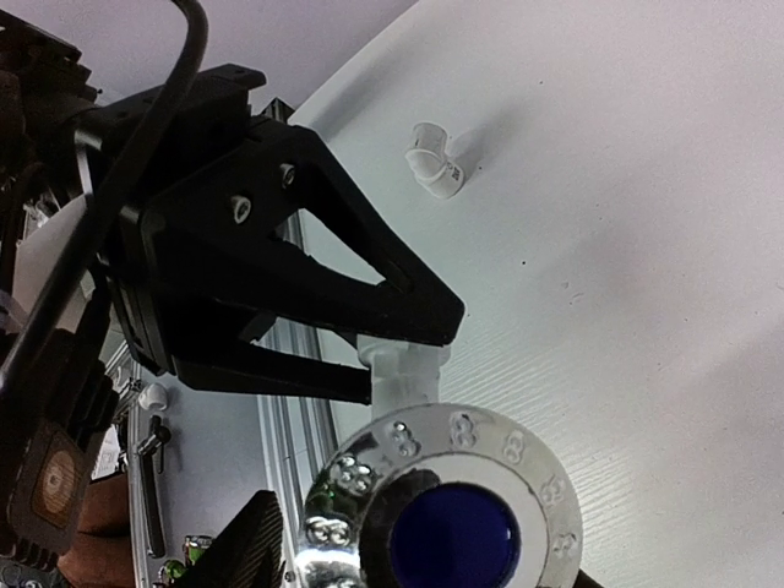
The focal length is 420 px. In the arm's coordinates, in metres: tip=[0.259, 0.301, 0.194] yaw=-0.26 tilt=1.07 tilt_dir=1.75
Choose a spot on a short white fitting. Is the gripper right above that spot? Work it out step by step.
Short white fitting: at (435, 159)
Going straight down, the gripper lands at: (576, 479)
Gap right in the image ~ -0.062 m
Gap up in the image ~ 0.264 m
Image right, in the arm's axes = (cos(yaw), sin(yaw)) = (cos(-0.26), sin(-0.26)) = (0.966, -0.257)
Image up, in the arm's axes = (-sin(yaw), cos(yaw)) = (0.257, 0.966)
Move = gap right * image right + gap up * image up = -0.062 * (0.966, -0.257) + 0.264 * (0.257, 0.966) = (0.008, 0.271) m
Goal = tip + move = (0.259, 0.301) + (0.008, 0.271) = (0.267, 0.572) m
Distance to move = sqrt(0.008**2 + 0.271**2) = 0.271 m
Lined up (within 0.02 m)? 0.271 >= 0.02, so no
